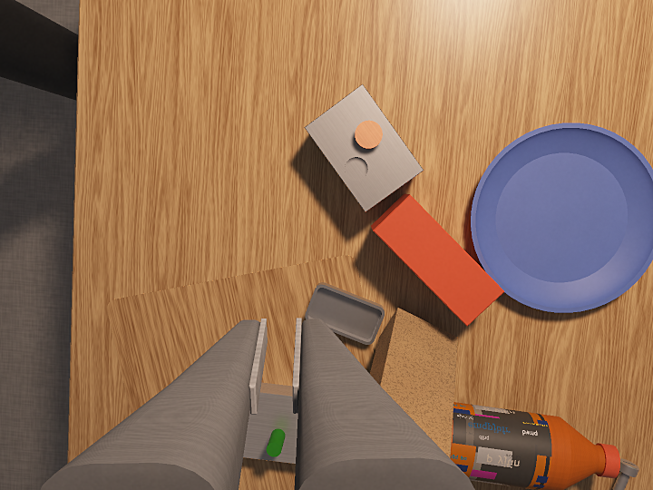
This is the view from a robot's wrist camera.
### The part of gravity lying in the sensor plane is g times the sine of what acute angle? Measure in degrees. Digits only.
6

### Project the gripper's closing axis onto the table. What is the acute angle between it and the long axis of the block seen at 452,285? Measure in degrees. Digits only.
46

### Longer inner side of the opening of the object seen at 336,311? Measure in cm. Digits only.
7

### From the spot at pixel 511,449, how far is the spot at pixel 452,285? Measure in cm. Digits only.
16

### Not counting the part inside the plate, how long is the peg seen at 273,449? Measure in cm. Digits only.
3

